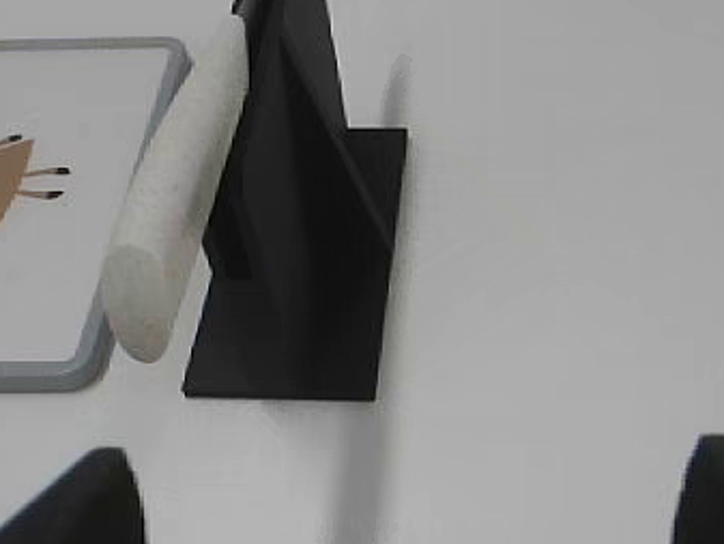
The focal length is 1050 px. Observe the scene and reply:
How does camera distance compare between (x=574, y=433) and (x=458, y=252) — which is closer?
(x=574, y=433)

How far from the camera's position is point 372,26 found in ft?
1.887

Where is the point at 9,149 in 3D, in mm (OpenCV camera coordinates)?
(-172, -60, 533)

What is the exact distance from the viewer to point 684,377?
0.409 metres

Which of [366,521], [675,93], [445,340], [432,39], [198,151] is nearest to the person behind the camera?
[198,151]

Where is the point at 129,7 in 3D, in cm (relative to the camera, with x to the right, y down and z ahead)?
(-13.0, -14.8, 60.9)

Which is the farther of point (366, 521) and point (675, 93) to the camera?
point (675, 93)

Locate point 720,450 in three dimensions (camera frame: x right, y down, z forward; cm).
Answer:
(3.8, 1.9, 11.0)

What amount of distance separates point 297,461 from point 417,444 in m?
0.047

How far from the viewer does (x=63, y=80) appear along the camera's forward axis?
0.564m

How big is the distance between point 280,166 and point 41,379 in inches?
5.49

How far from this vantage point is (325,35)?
46.5 centimetres

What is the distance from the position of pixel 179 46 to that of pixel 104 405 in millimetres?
223

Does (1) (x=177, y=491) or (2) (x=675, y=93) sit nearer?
(1) (x=177, y=491)

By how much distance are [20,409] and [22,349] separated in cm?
2.7

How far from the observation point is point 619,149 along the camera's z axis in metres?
0.495

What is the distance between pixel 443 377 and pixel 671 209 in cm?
13.5

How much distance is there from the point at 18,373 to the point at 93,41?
218 mm

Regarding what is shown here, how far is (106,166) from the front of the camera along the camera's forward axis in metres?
0.518

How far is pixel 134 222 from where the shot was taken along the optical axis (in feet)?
0.933

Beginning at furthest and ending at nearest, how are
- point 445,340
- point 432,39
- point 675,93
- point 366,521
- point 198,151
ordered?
point 432,39 > point 675,93 > point 445,340 > point 366,521 > point 198,151

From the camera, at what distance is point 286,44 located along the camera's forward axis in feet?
1.266

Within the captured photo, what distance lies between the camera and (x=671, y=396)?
0.405 meters
